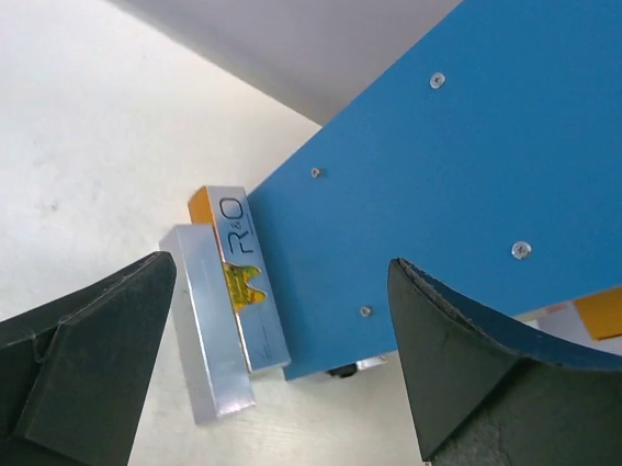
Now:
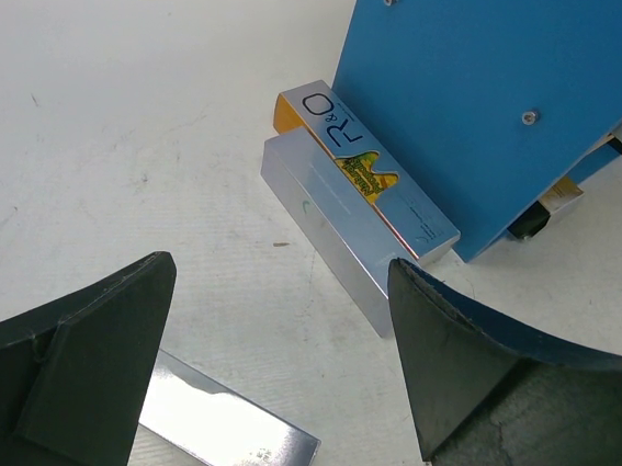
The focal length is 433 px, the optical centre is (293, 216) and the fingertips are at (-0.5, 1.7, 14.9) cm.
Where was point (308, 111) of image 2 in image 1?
[221, 211]
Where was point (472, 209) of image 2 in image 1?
[306, 347]
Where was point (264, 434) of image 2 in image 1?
out of view
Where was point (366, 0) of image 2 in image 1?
[298, 164]
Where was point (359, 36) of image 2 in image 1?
[284, 180]
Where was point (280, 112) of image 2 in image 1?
[198, 200]
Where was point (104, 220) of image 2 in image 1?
out of view
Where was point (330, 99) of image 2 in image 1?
[242, 208]
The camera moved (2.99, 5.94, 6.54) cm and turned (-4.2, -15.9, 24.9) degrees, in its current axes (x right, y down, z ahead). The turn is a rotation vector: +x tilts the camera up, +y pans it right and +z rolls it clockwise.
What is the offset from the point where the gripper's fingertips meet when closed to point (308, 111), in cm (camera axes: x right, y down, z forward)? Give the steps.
Match in image 1: (221, 211)
Lens distortion: small
Without the rotation = (221, 211) rotated by (4.2, 15.9, -24.9) degrees = (336, 185)
Shift in y = 185 - 111 = 74 px
Pixels from centre = 185 - 216 = -31 px
Depth = (focal length * move down - pixels from centre * move ahead) / shift = (433 * 5.94 - (-31) * 6.54) / 74 = (2572.02 - (-202.74)) / 74 = 2774.76 / 74 = 37.5 cm
Right of the camera = (x - centre x) * depth / focal length = (308 - 293) * 37.5 / 433 = 1.3 cm
Down from the camera = (y - centre y) * depth / focal length = (111 - 216) * 37.5 / 433 = -9.1 cm
From the fingertips = (right, down, depth) - fingertips = (1.3, -9.1, 37.5) - (-0.5, 1.7, 14.9) = (1.8, -10.8, 22.6) cm
Would closing now pinch that exact spot? no
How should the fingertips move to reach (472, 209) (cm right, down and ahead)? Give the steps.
Match in image 1: (306, 347)
Lens distortion: small
Without the rotation = (306, 347) rotated by (4.2, 15.9, -24.9) degrees = (476, 276)
Shift in y = 276 - 209 = 67 px
Pixels from centre = 276 - 216 = 60 px
Depth = (focal length * move down - pixels from centre * move ahead) / shift = (433 * 5.94 - 60 * 6.54) / 67 = (2572.02 - 392.4) / 67 = 2179.62 / 67 = 32.5 cm
Right of the camera = (x - centre x) * depth / focal length = (472 - 293) * 32.5 / 433 = 13.4 cm
Down from the camera = (y - centre y) * depth / focal length = (209 - 216) * 32.5 / 433 = -0.5 cm
From the fingertips = (right, down, depth) - fingertips = (13.4, -0.5, 32.5) - (-0.5, 1.7, 14.9) = (13.9, -2.2, 17.6) cm
Would closing now pinch that exact spot? no
